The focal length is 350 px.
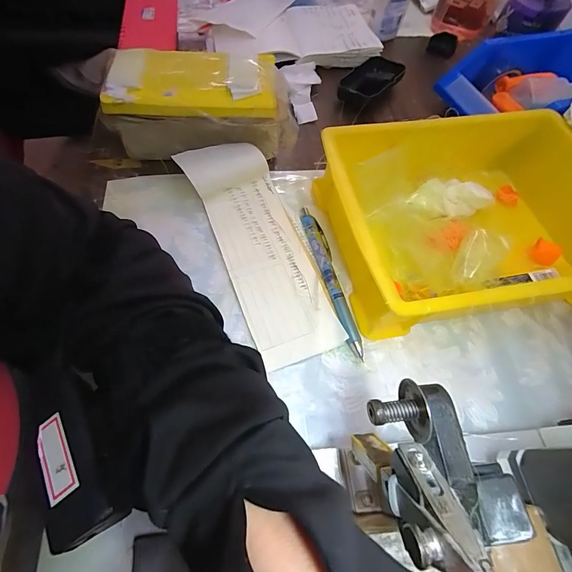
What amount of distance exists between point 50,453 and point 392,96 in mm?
507

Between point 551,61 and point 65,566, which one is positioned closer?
point 65,566

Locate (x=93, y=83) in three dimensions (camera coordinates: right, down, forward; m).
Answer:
(-0.423, -0.444, 0.678)

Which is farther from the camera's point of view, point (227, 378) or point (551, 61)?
point (551, 61)

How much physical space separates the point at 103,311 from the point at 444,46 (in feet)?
1.973

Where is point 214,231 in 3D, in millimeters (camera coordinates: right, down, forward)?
(-70, -53, 328)

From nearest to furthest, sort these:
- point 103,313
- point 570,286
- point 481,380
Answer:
1. point 103,313
2. point 570,286
3. point 481,380

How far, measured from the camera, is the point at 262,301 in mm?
302

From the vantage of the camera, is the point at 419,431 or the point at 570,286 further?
the point at 570,286

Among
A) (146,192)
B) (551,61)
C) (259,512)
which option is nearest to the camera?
(259,512)

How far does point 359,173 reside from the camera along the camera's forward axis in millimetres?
319

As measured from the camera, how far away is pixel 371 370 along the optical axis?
296 millimetres

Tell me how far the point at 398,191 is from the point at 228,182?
16.9 centimetres

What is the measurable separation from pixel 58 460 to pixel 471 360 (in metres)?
0.296

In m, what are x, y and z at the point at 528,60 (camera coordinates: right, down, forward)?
(0.294, -0.277, 0.427)

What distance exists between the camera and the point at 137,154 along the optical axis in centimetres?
34.6

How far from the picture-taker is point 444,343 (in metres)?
0.317

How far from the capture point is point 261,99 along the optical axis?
11.57 inches

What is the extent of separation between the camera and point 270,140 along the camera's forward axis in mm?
348

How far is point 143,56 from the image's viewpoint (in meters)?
0.291

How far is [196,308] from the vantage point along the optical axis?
176 millimetres

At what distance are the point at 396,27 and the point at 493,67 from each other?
168mm
